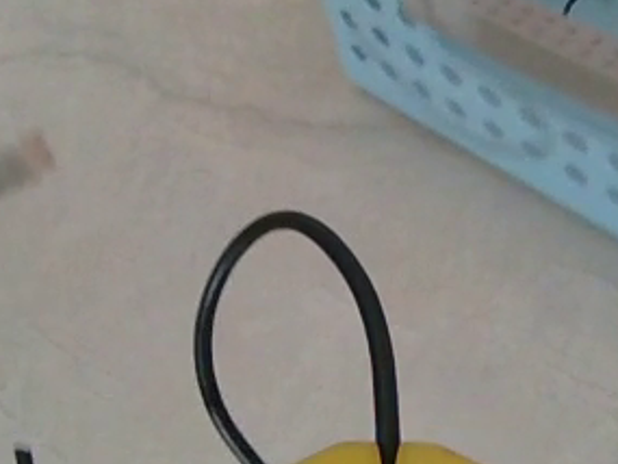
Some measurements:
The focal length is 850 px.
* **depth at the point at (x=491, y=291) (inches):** 9.8
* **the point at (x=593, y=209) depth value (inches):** 9.6
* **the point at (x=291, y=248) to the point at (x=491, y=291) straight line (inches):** 2.6
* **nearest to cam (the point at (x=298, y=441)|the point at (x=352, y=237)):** point at (x=298, y=441)
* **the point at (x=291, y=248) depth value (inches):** 10.8
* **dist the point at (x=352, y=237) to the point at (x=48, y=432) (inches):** 4.2
